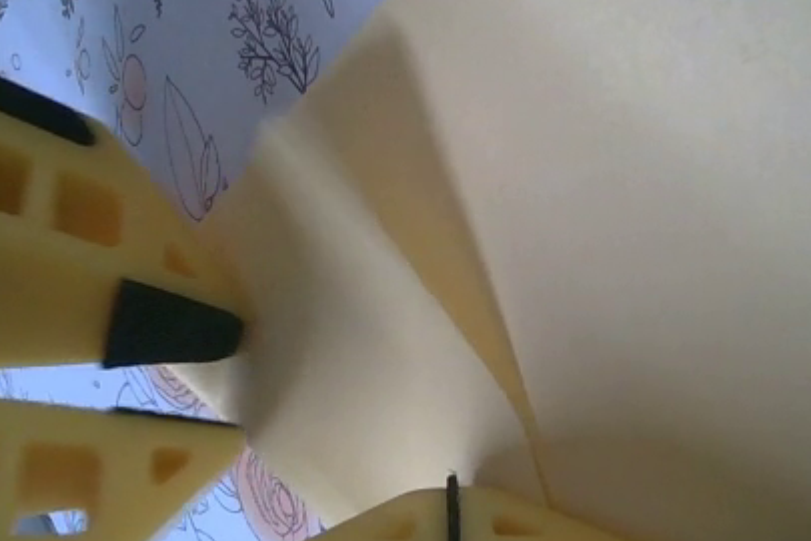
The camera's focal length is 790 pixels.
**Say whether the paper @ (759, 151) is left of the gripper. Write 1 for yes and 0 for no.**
0

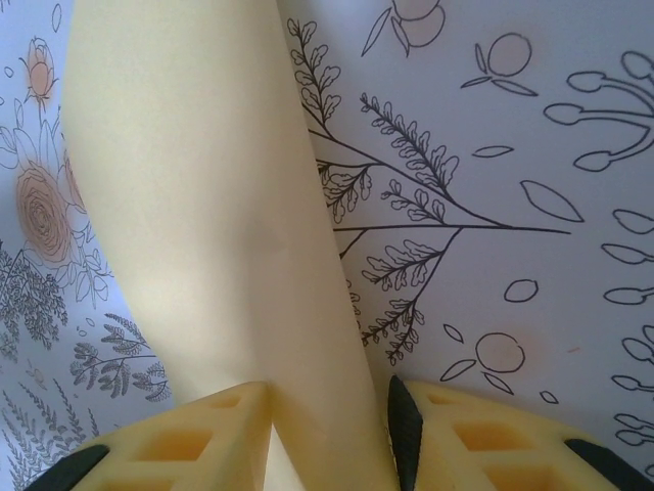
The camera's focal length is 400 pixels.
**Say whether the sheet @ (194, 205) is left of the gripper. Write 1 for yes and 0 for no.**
1

